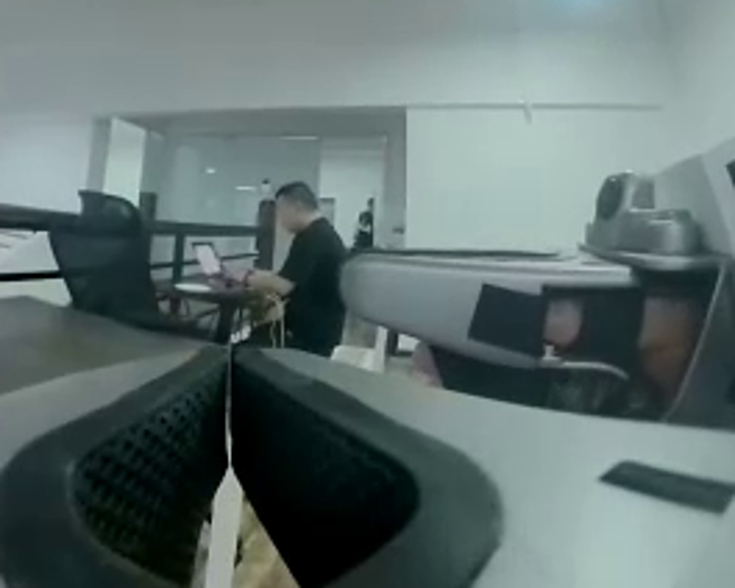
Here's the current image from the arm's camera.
### Of the two, the point at (457,352) and the point at (457,65), which one is farther back?
The point at (457,65)

### Of the two, the point at (168,168) and the point at (569,143), which one is farther back?
The point at (168,168)

### Of the two, the point at (583,143) and the point at (385,165), which one is farther back?
The point at (385,165)

### How long would a straight line from the point at (215,71) to the point at (385,165) be, in m?
Around 2.57 m

### If I'm looking through this camera, how far away is the point at (215,71), in m?
Around 3.45 m

### How far would I have to move to get from the point at (168,168) to the point at (583,143) in a straight line, in m?
Around 5.00 m

### What is the Euclidean distance between the point at (569,143) and the point at (457,352), in m?
Around 3.97 m

